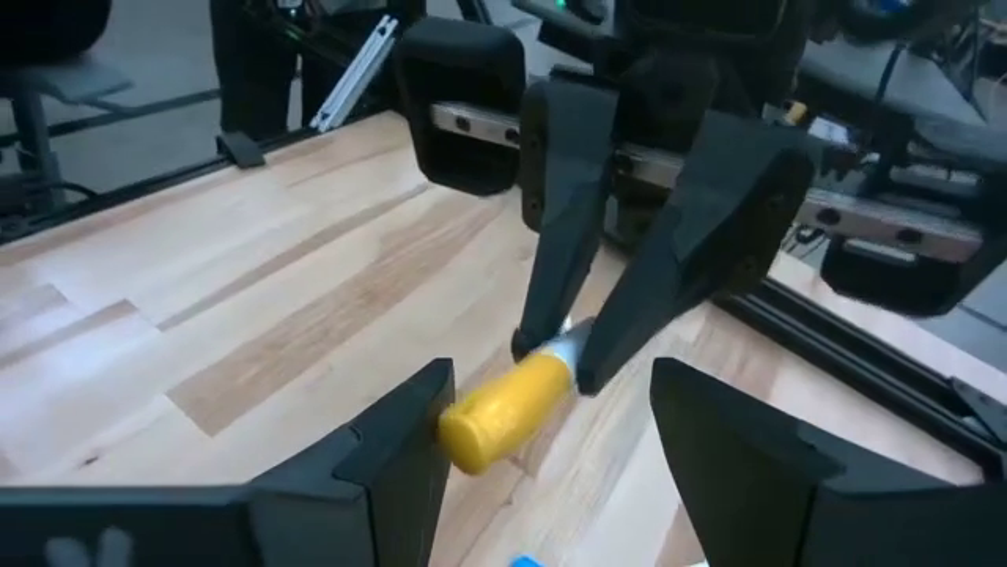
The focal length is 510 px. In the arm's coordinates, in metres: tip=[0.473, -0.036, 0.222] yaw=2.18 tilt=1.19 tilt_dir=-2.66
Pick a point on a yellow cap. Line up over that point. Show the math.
Yellow cap: pixel (494, 419)
Spot straight below the gripper: (554, 372)
Gap right in the picture ≈ -0.015 m
Gap up in the picture ≈ -0.018 m
Picture right, in the arm's axes = (cos(yaw), sin(yaw)) = (cos(2.18), sin(2.18)) = (-0.572, 0.820)
Picture up, in the arm's axes = (-sin(yaw), cos(yaw)) = (-0.820, -0.572)
Move = gap right · picture right + gap up · picture up = -0.015 · (-0.572, 0.820) + (-0.018) · (-0.820, -0.572) = (0.023, -0.002) m
Goal = tip + move = (0.473, -0.036) + (0.023, -0.002) = (0.496, -0.038) m
Length of the move = √(0.023² + (-0.002)²) = 0.023 m
Already lined up (within 0.02 m)? 0.023 ≥ 0.02, so no
